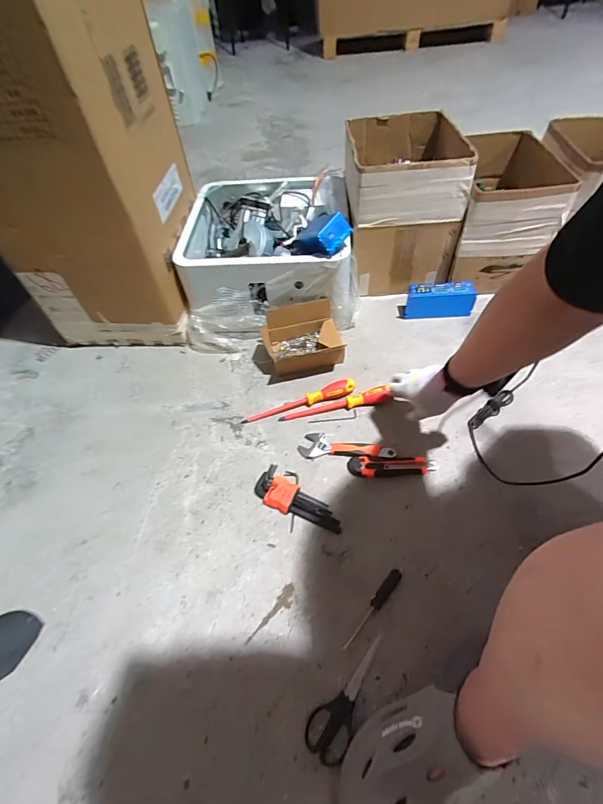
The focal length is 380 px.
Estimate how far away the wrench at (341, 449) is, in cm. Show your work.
Edge pixels: (297, 449), (395, 450)
Actual span across the line of sight: about 19.3 cm
Span in the image = sqrt((395 - 297)^2 + (450 - 449)^2) = 98 px
Depth = focal length * actual span / span in the image = 380 * 19.3 / 98 = 74.8 cm
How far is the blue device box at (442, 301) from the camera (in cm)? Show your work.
Edge pixels: (399, 309), (474, 305)
Actual span across the line of sight: about 18.5 cm
Span in the image = sqrt((474 - 399)^2 + (309 - 305)^2) = 75 px
Depth = focal length * actual span / span in the image = 380 * 18.5 / 75 = 93.7 cm
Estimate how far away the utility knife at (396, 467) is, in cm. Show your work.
Edge pixels: (346, 466), (436, 468)
Actual span across the line of sight: about 16.9 cm
Span in the image = sqrt((436 - 346)^2 + (468 - 466)^2) = 90 px
Depth = focal length * actual span / span in the image = 380 * 16.9 / 90 = 71.4 cm
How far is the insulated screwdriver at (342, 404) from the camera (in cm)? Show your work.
Edge pixels: (280, 421), (390, 392)
Actual span across the line of sight: about 24.2 cm
Span in the image = sqrt((390 - 280)^2 + (421 - 392)^2) = 114 px
Depth = focal length * actual span / span in the image = 380 * 24.2 / 114 = 80.7 cm
